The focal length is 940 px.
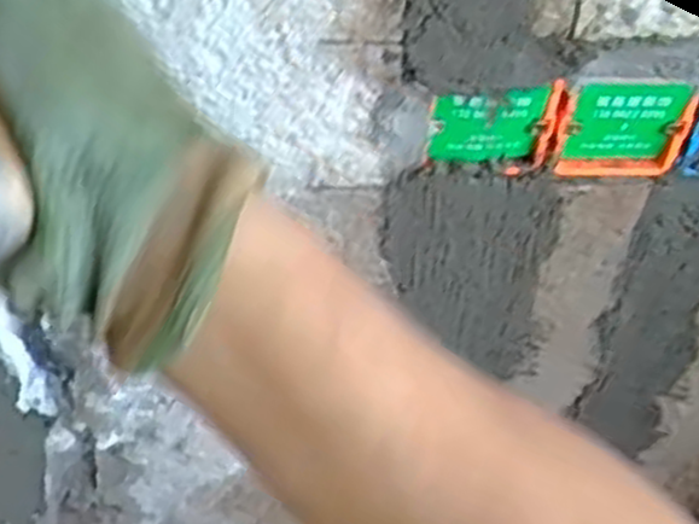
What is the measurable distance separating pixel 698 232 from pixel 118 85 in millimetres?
512

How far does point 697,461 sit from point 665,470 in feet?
0.105

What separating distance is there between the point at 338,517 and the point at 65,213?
0.362ft

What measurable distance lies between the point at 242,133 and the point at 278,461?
32.6 cm

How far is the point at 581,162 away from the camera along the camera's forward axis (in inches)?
23.68

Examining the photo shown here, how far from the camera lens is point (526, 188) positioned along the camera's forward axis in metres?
0.611

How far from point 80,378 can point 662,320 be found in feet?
1.489

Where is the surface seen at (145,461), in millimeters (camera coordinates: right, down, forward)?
(-180, 176, 838)

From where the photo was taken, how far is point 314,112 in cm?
55.3

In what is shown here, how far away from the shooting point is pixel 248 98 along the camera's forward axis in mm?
543

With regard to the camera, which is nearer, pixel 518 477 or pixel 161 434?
pixel 518 477

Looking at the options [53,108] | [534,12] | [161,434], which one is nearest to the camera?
[53,108]

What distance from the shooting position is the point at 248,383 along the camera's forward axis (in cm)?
25.8

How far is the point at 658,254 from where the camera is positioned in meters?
0.668

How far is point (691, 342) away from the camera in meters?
0.753

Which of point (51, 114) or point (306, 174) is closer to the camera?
point (51, 114)

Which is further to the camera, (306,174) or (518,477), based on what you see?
(306,174)

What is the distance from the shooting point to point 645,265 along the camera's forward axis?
67.5 cm

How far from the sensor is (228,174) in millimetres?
248

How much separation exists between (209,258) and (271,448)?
0.057m

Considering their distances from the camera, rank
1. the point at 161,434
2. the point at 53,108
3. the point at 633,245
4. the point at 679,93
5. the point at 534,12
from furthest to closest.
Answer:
the point at 161,434 > the point at 633,245 > the point at 679,93 > the point at 534,12 > the point at 53,108

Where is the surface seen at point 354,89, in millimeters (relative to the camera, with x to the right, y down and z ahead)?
(3, -99, 543)

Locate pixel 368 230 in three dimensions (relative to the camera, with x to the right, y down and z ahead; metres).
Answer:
(0.013, -0.021, 0.632)
